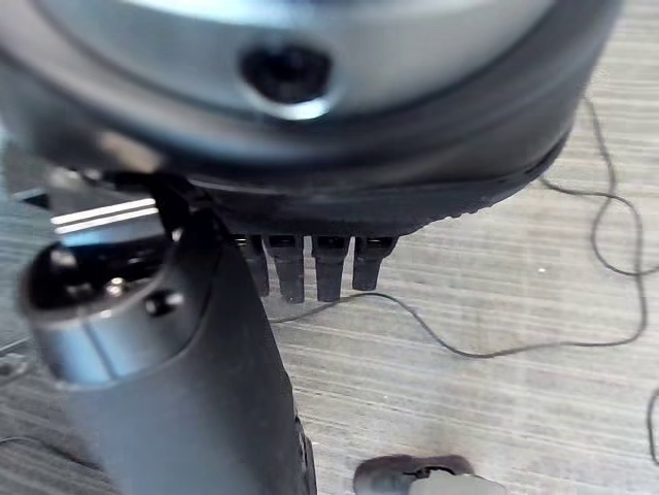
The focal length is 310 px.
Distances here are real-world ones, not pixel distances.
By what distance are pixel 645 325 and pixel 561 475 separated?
28.9 centimetres

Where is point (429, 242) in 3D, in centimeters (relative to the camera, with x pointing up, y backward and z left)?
(3.2, -65.0, -21.2)

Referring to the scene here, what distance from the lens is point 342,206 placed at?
0.07 meters

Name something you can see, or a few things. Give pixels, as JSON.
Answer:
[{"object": "carpeted floor", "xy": [495, 298]}]

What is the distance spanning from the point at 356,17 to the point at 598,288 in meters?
0.70

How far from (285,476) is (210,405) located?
4.8 cm

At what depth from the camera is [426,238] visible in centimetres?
65.4

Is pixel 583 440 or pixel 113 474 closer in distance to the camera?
pixel 113 474

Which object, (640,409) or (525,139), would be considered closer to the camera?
(525,139)

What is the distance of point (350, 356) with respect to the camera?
64.8 cm

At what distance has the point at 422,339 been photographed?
612 mm

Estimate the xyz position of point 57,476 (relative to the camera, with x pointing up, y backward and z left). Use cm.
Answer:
(-50.1, -69.9, 62.3)

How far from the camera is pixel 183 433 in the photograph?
0.229 ft

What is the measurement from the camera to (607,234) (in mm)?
569

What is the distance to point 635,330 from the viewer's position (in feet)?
1.72

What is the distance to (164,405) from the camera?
0.213 ft

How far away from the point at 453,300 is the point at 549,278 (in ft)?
0.57

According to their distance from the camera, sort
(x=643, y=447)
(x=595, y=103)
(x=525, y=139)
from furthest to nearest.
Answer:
(x=595, y=103)
(x=643, y=447)
(x=525, y=139)
